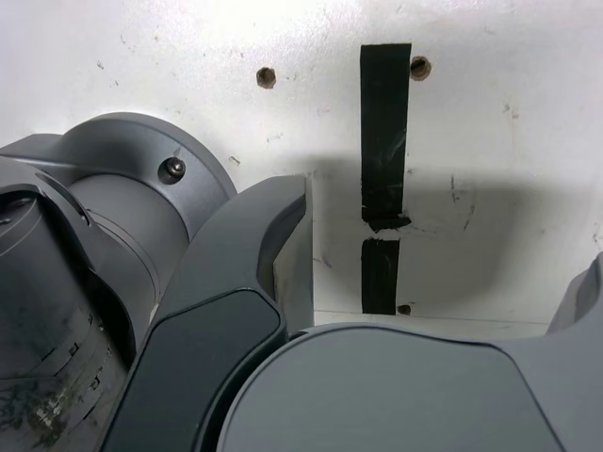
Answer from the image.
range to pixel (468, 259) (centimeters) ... 18.9
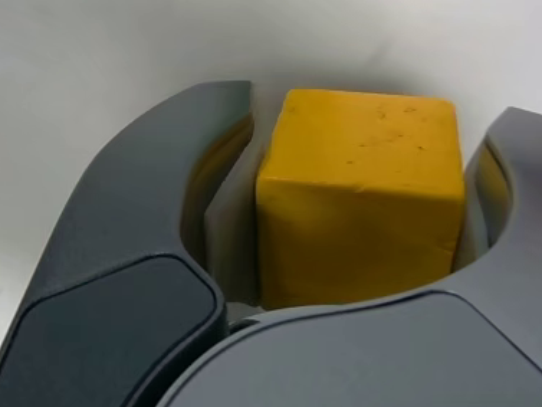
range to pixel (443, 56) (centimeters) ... 20.3
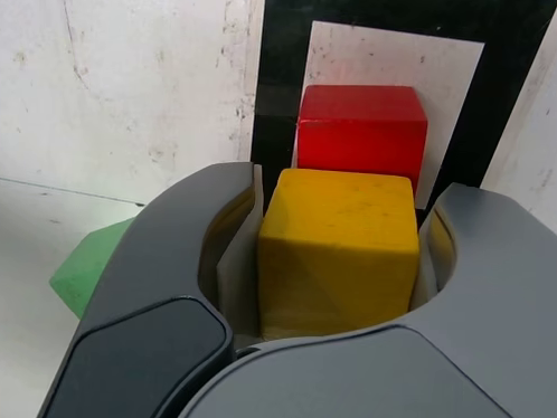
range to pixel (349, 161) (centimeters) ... 14.4
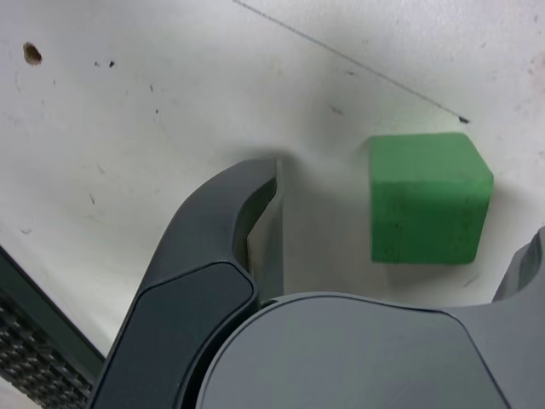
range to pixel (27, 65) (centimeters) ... 15.9
